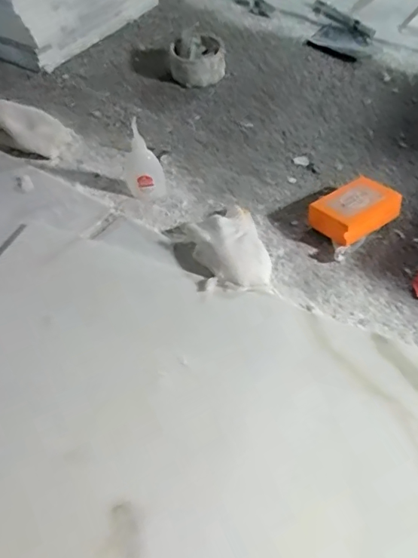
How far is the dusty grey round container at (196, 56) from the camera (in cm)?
76.6
